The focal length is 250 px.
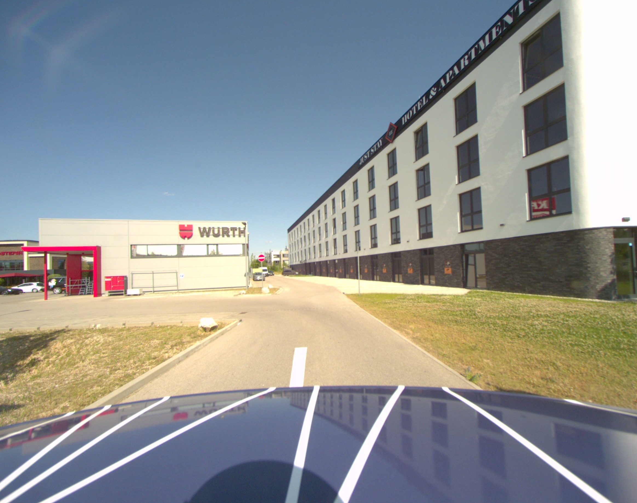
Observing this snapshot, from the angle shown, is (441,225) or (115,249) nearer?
(441,225)

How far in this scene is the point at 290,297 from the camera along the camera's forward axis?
16.3 m

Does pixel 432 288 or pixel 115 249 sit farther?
pixel 115 249

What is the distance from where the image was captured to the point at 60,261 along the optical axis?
50.2 meters

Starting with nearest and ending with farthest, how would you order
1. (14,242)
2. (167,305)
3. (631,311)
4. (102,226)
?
(631,311)
(167,305)
(102,226)
(14,242)

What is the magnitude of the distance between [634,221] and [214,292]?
24.1 meters

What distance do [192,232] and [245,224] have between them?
639 cm

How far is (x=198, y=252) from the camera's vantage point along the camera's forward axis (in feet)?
78.1

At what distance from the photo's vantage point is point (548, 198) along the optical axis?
1162 centimetres

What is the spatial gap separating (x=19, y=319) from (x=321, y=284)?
20.9m

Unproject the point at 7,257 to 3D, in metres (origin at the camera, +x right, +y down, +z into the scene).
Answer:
(-59.87, 1.26, 47.71)

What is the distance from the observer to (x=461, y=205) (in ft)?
53.6

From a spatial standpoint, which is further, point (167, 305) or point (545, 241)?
point (167, 305)

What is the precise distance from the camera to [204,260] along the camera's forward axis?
77.8 feet

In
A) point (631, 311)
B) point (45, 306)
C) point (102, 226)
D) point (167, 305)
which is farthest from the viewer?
point (102, 226)

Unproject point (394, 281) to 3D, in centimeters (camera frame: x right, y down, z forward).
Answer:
(722, 291, 2386)

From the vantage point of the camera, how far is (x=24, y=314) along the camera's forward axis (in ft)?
45.5

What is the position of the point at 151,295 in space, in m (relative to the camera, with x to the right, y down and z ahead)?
(-13.90, 3.69, 20.62)

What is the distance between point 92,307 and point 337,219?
29.6 metres

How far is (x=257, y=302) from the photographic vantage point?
48.9 feet

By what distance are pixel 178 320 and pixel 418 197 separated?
18.6 m

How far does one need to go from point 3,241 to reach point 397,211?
71859 millimetres

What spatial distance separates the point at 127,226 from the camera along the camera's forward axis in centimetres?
2219
